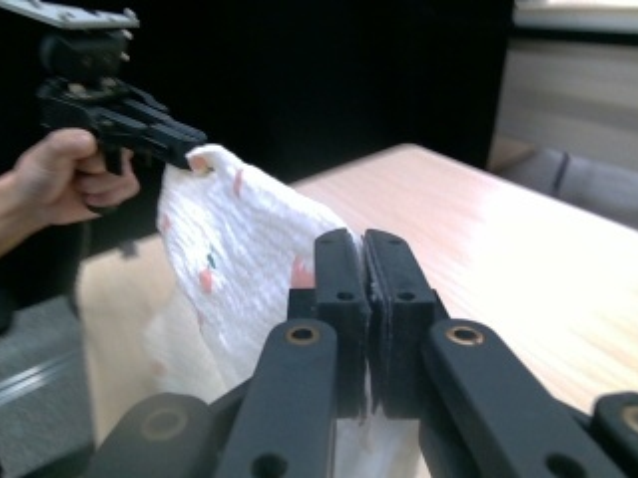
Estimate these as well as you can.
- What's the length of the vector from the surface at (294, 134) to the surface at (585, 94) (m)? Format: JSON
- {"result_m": 1.055}
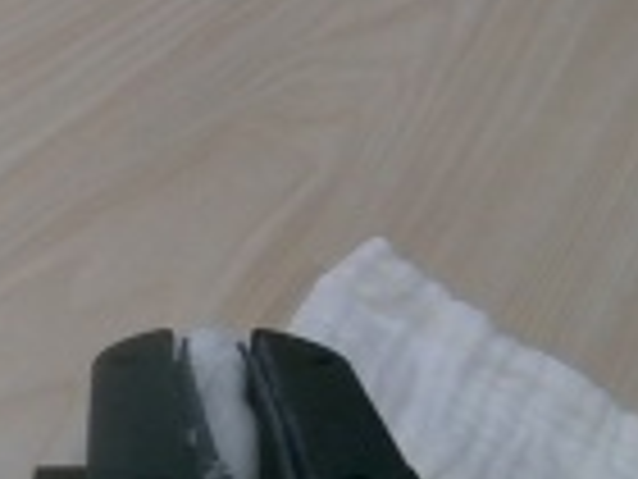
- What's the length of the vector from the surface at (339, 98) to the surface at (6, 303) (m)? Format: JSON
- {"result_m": 0.142}
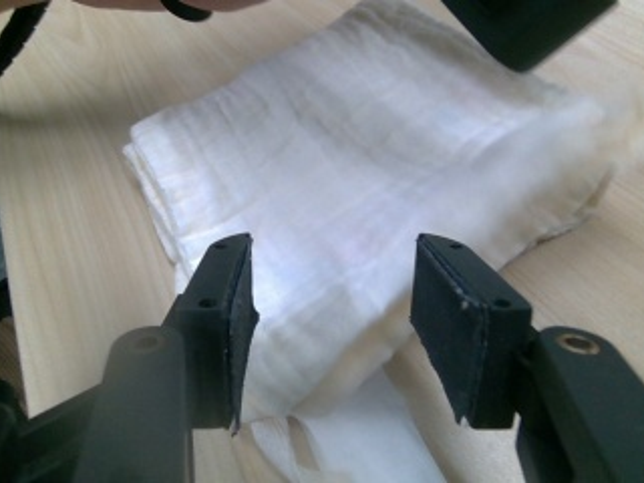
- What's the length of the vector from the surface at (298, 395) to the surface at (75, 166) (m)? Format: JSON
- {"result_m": 0.168}
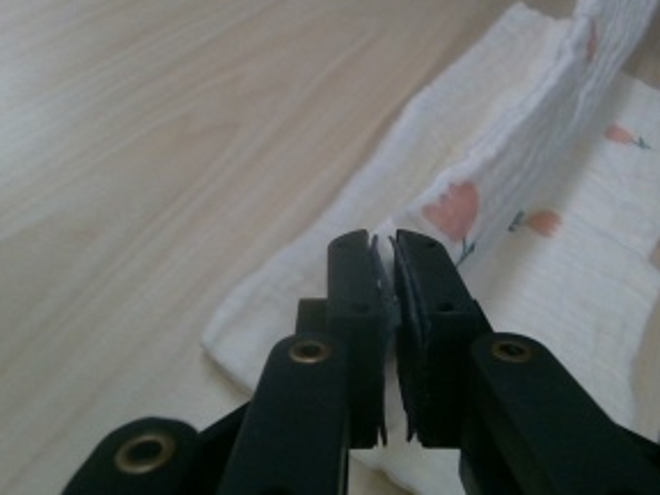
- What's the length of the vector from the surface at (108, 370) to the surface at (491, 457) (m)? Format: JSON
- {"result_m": 0.132}
